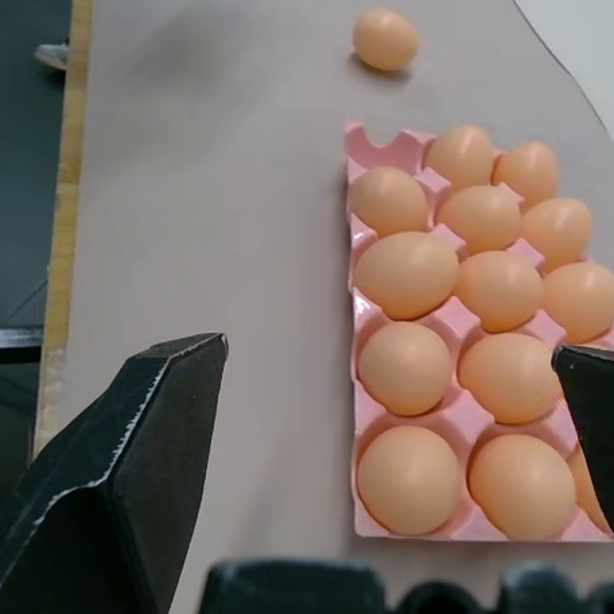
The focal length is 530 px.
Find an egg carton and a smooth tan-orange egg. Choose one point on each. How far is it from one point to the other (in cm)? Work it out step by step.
Egg carton: pixel (459, 420), depth ≈ 21.3 cm
Smooth tan-orange egg: pixel (519, 481), depth ≈ 19.8 cm
Difference across the image ≈ 2.8 cm
Depth difference = 21.3 − 19.8 = 1.5 cm
Distance = √(difference across the image² + depth difference²) = √(2.8² + 1.5²) = 3.2 cm
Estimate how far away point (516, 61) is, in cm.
45.4
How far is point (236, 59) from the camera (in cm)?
35.9
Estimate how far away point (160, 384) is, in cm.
7.1
